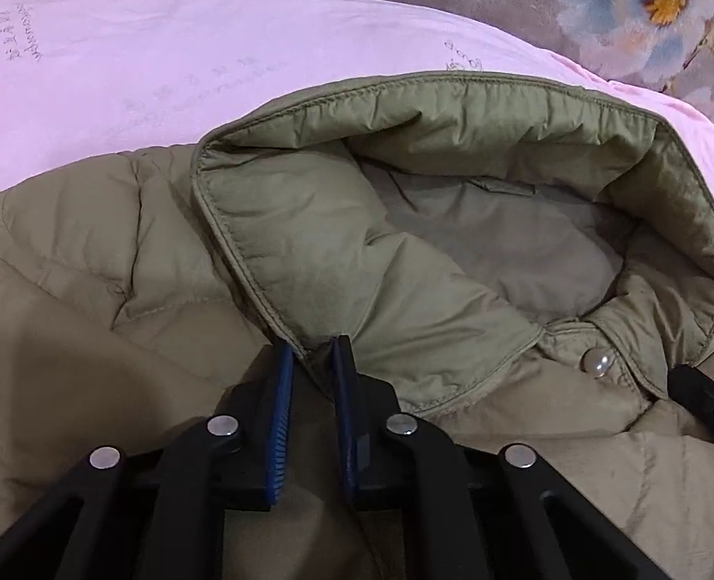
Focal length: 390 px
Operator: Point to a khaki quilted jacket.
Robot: <15, 346>
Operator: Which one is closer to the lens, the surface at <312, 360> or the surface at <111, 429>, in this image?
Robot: the surface at <111, 429>
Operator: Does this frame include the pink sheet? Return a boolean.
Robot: true
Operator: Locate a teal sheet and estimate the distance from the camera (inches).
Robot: I'd need a view that shows the teal sheet, and this one doesn't.
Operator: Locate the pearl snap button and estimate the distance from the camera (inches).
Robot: <599, 363>, 6 inches
